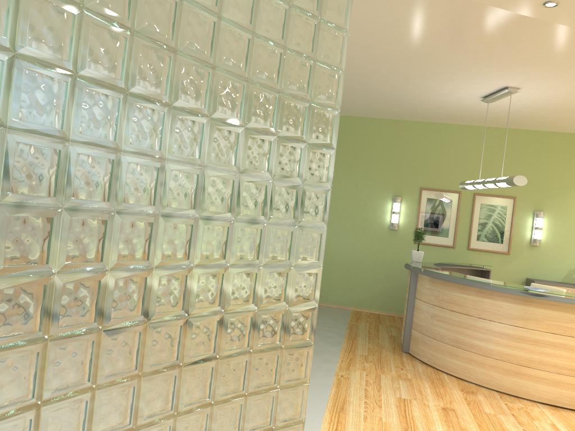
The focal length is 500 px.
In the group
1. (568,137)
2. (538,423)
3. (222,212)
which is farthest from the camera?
(568,137)

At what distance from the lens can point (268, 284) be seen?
2.32 meters

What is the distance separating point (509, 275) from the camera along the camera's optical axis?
8.56 m

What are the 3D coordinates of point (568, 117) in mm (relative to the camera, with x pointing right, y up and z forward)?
(4171, 1454, 7390)

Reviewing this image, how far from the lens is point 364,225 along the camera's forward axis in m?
9.00

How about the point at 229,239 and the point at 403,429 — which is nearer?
the point at 229,239

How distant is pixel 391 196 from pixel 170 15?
7504mm

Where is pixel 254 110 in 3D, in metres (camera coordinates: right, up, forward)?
(-0.14, 0.45, 2.16)

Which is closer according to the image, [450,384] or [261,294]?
[261,294]

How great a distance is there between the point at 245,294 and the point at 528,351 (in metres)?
4.07

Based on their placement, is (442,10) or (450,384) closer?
(442,10)

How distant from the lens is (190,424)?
2.05m

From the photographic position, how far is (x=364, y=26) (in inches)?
187

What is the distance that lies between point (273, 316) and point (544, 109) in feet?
20.7

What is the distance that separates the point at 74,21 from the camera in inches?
57.5

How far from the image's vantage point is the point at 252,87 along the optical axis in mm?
2135

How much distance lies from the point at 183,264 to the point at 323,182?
0.88 meters

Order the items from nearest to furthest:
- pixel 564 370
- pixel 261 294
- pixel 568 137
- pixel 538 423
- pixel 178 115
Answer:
pixel 178 115
pixel 261 294
pixel 538 423
pixel 564 370
pixel 568 137

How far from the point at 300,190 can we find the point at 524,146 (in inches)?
292

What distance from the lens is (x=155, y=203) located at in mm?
1802

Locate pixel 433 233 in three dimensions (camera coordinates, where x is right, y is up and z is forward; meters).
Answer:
(2.58, -0.31, 8.79)

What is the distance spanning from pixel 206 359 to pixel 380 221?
7.17 m

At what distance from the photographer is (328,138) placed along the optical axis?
98.2 inches
